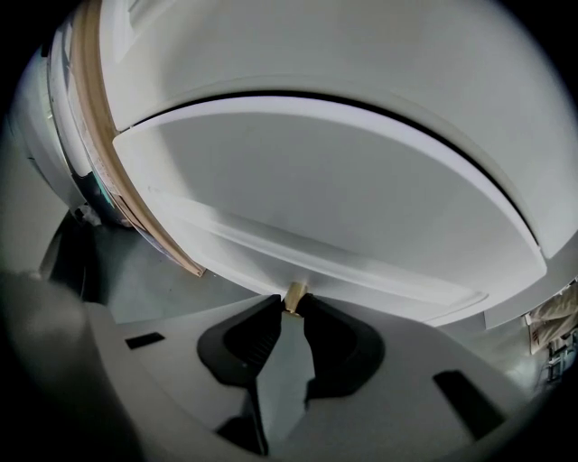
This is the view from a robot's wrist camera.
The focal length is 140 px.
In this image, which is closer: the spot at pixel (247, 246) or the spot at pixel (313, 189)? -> The spot at pixel (313, 189), by the look of it.
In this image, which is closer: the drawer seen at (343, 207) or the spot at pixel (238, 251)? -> The drawer seen at (343, 207), by the look of it.
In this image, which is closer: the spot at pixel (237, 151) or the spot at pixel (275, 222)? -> The spot at pixel (237, 151), by the look of it.
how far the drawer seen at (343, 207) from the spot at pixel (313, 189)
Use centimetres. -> 1.3cm
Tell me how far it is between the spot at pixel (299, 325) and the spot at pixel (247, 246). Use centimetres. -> The distance is about 22.0cm.
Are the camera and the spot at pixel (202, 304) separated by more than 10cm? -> yes
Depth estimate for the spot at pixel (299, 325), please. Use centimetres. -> Around 23.1cm.
